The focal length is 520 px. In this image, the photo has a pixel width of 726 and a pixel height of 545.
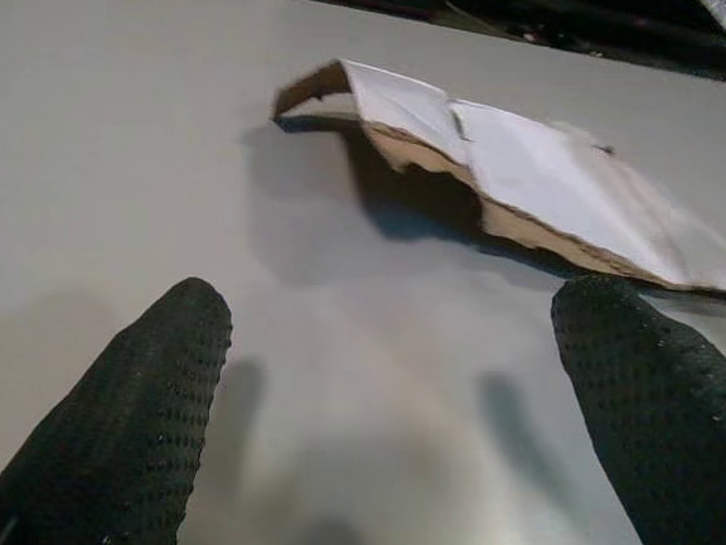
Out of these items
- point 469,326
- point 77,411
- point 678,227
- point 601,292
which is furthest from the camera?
point 678,227

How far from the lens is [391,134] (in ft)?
0.604

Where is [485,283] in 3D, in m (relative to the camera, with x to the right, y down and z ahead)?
(0.052, 0.005, 0.221)

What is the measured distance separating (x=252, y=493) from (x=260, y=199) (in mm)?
131

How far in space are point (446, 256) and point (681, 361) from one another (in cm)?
15.9

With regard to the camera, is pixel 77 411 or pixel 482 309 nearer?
pixel 77 411

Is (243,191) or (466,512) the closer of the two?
(466,512)

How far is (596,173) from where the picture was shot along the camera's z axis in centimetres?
26.9

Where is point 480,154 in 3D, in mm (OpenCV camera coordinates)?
(52, -52, 227)

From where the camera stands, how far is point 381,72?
23.0 cm

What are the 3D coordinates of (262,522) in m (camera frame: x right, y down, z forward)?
(-0.023, 0.058, 0.119)

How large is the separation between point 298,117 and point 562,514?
0.232 meters

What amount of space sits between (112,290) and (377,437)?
94 mm

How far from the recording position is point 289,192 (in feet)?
0.758

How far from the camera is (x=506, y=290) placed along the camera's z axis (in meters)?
0.221

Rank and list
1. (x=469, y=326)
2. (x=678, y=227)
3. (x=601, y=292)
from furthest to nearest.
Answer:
(x=678, y=227)
(x=469, y=326)
(x=601, y=292)

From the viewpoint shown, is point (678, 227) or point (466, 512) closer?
point (466, 512)

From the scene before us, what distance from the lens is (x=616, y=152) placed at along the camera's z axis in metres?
0.388

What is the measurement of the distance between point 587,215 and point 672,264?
0.145ft

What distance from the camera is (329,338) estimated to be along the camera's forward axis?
0.556 feet

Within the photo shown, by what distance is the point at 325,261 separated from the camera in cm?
20.0

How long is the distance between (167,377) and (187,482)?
1.9 cm

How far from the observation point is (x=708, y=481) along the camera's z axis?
0.062 metres
